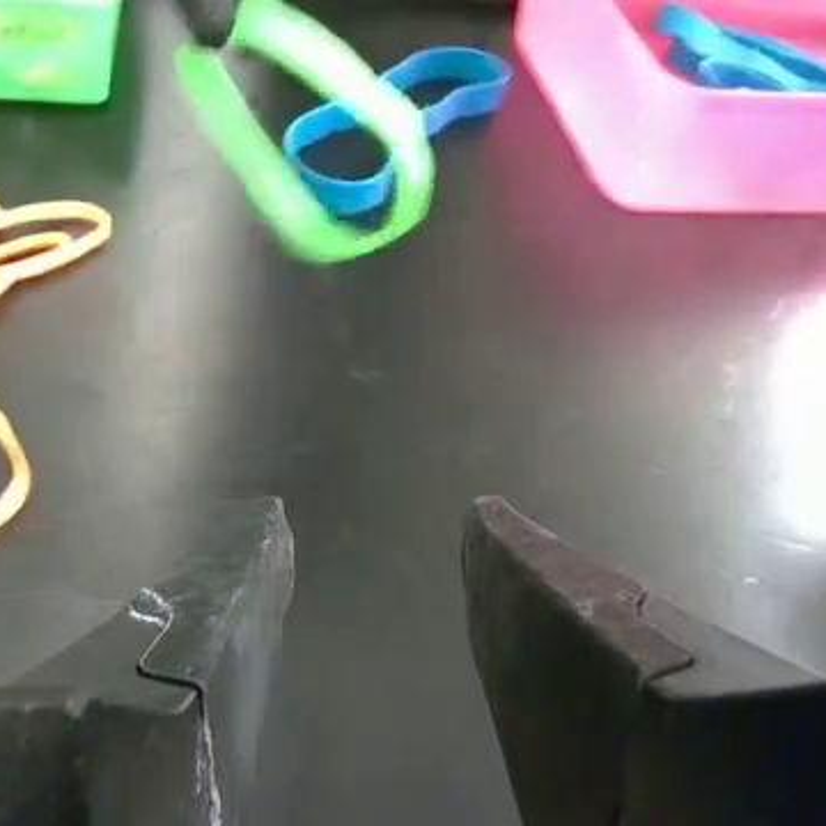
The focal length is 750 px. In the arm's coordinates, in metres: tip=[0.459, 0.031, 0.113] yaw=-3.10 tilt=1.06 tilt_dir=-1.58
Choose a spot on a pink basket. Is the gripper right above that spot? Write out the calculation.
Pink basket: at (689, 147)
Spot straight below the gripper: (314, 753)
Offset right in the picture ~ 0.156 m
Offset up in the picture ~ 0.233 m
Picture right, in the arm's axes = (cos(yaw), sin(yaw)) = (cos(-3.10), sin(-3.10)) = (-0.999, -0.042)
Picture up, in the arm's axes = (-sin(yaw), cos(yaw)) = (0.042, -0.999)
Move = offset right * picture right + offset up * picture up = 0.156 * (-0.999, -0.042) + 0.233 * (0.042, -0.999) = (-0.146, -0.239) m
Goal = tip + move = (0.459, 0.031) + (-0.146, -0.239) = (0.313, -0.208) m
Distance to move = sqrt((-0.146)**2 + (-0.239)**2) = 0.280 m
Lined up (within 0.02 m)? 0.280 >= 0.02, so no
